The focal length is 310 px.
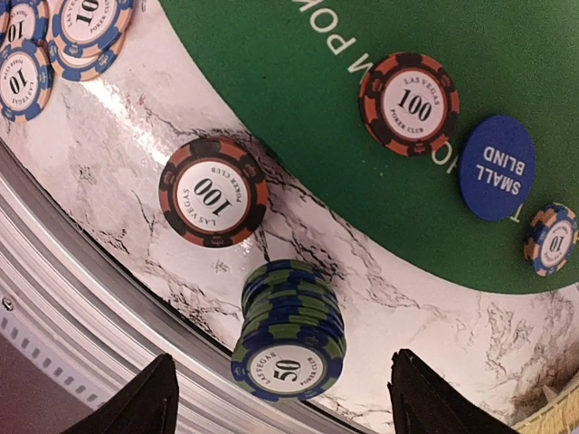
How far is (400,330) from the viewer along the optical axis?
5.97 inches

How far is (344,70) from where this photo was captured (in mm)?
106

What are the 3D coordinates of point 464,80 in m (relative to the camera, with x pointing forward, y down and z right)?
(0.107, -0.056, 0.076)

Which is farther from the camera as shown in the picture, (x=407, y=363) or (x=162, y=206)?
(x=162, y=206)

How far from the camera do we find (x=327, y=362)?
9.9 centimetres

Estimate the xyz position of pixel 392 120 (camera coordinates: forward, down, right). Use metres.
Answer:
(0.107, -0.035, 0.040)

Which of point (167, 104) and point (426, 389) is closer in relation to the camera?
point (426, 389)

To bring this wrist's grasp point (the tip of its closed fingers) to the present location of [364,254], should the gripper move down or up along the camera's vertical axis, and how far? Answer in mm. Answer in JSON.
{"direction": "up", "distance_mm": 34}

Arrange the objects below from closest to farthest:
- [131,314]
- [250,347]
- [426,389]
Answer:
1. [426,389]
2. [250,347]
3. [131,314]

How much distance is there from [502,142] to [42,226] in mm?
226

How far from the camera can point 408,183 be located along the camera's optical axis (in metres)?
0.121

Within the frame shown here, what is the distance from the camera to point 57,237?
0.434ft

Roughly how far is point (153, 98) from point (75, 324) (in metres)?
0.140

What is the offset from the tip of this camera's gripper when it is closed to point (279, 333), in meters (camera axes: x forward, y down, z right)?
(0.002, -0.014, -0.002)

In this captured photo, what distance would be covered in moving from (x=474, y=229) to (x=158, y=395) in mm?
146

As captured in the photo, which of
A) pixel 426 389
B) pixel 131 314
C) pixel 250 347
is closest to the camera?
pixel 426 389

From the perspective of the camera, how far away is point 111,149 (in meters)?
0.116

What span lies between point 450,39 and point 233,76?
8.9 centimetres

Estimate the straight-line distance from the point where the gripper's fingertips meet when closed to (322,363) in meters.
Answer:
0.014

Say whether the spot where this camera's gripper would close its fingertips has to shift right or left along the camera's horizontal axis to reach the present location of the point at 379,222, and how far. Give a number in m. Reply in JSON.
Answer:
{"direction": "right", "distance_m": 0.040}

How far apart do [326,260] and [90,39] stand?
0.137 m

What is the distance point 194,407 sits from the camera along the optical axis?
17.6 centimetres

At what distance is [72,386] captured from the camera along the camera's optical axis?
0.562ft

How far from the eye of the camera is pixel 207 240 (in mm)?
113

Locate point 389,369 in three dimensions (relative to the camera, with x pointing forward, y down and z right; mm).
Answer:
(162, 92, 64)

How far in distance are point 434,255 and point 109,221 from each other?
0.151 metres

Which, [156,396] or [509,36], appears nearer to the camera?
[156,396]
